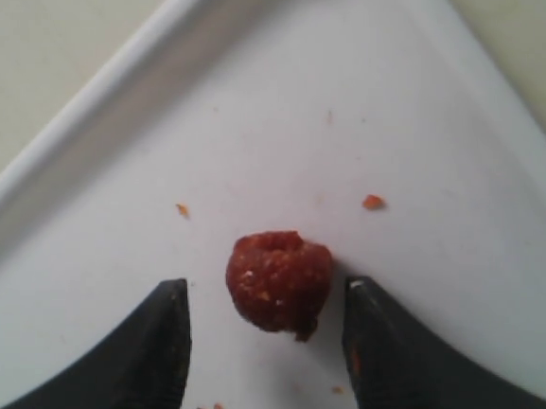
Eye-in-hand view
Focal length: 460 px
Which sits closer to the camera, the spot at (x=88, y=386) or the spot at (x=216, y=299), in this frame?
Should be the spot at (x=88, y=386).

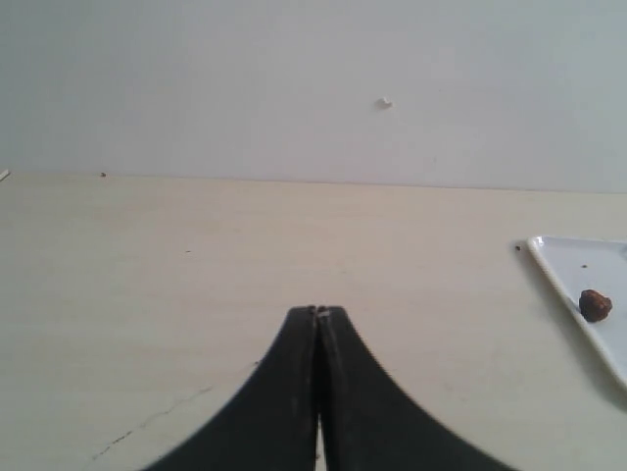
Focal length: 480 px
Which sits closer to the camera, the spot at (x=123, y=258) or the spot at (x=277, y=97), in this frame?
Should be the spot at (x=123, y=258).

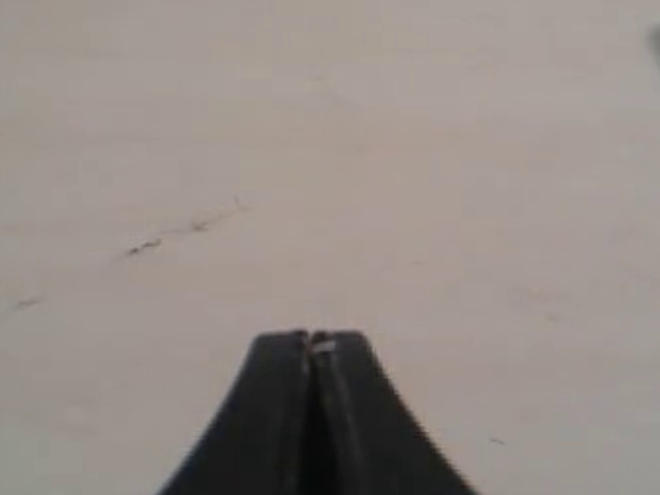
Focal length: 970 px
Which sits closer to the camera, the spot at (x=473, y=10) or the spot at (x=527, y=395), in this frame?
Should be the spot at (x=527, y=395).

